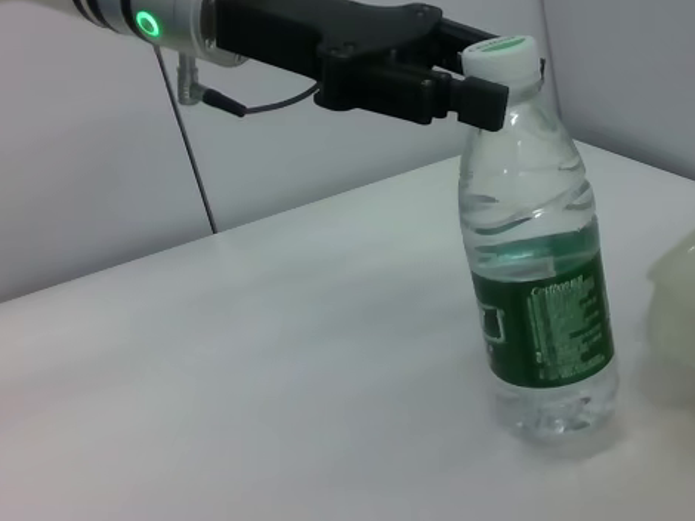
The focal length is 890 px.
The span of the bottle from edge to edge is 5.7cm.
The object referred to as the bottle is roughly 18.1cm long.
The overall length of the white cap at x=506, y=59 works out to 3.2cm.
The white cap at x=506, y=59 lies at roughly 36.3cm from the camera.
The bottle has a depth from the camera of 37.2cm.
